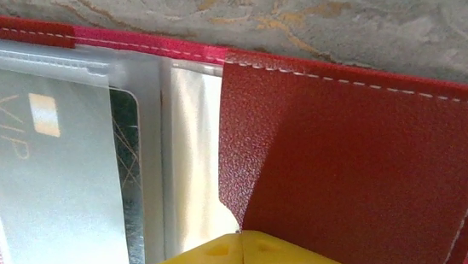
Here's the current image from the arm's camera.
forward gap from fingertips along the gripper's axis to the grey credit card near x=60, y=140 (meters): 0.009
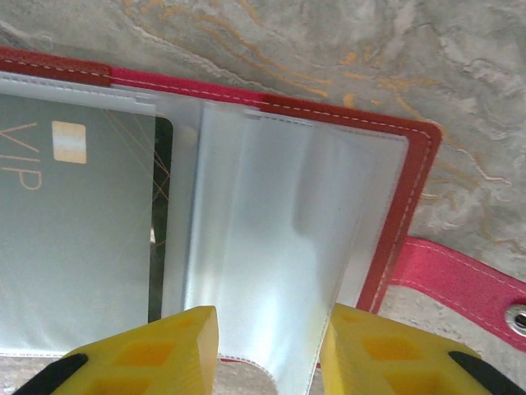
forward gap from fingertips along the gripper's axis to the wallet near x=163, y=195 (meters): 0.019
